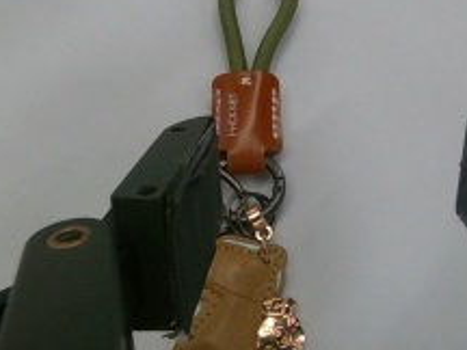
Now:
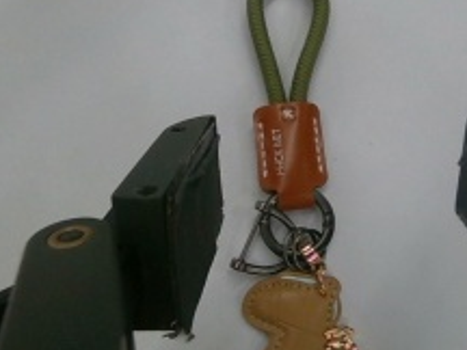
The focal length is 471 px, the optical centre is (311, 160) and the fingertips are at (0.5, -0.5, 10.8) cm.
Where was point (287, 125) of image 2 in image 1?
[245, 91]
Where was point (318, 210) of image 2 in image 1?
[270, 176]
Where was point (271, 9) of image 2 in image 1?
[243, 0]
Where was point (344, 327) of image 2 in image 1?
[288, 298]
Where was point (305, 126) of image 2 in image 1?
[263, 94]
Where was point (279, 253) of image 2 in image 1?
[225, 218]
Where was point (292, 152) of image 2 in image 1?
[247, 116]
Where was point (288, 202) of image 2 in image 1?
[238, 164]
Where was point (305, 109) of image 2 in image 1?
[264, 78]
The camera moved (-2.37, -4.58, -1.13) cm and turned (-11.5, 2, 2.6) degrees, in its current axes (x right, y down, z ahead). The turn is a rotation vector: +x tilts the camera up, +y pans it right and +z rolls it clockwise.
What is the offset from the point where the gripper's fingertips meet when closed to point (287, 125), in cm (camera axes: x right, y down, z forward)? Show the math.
In image 1: (245, 91)
Lens distortion: small
Corrected for the turn = (245, 91) rotated by (11.5, -2, -2.6) degrees = (219, -7)
Shift in y = -7 - 125 = -132 px
Pixels from centre = -7 - 160 = -167 px
Depth = (focal length * move down - pixels from centre * move ahead) / shift = (471 * (-4.58) - (-167) * (-1.13)) / (-132) = (-2157.18 - 188.71) / (-132) = -2345.89 / (-132) = 17.8 cm
Right of the camera = (x - centre x) * depth / focal length = (287 - 311) * 17.8 / 471 = -0.9 cm
Down from the camera = (y - centre y) * depth / focal length = (125 - 160) * 17.8 / 471 = -1.3 cm
Offset = (right, down, depth) - fingertips = (-0.9, -1.3, 17.8) - (0.5, -0.5, 10.8) = (-1.4, -0.8, 7.0) cm
Would closing now pinch that exact spot? no
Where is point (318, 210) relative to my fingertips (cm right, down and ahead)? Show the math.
In image 1: (270, 176)
Lens distortion: small
Corrected for the turn = (270, 176) rotated by (11.5, -2, -2.6) degrees = (251, 83)
Shift in y = 83 - 210 = -127 px
Pixels from centre = 83 - 160 = -77 px
Depth = (focal length * move down - pixels from centre * move ahead) / shift = (471 * (-4.58) - (-77) * (-1.13)) / (-127) = (-2157.18 - 87.01) / (-127) = -2244.19 / (-127) = 17.7 cm
Right of the camera = (x - centre x) * depth / focal length = (318 - 311) * 17.7 / 471 = 0.3 cm
Down from the camera = (y - centre y) * depth / focal length = (210 - 160) * 17.7 / 471 = 1.9 cm
Offset = (right, down, depth) - fingertips = (0.3, 1.9, 17.7) - (0.5, -0.5, 10.8) = (-0.2, 2.4, 6.9) cm
Would closing now pinch that exact spot? no
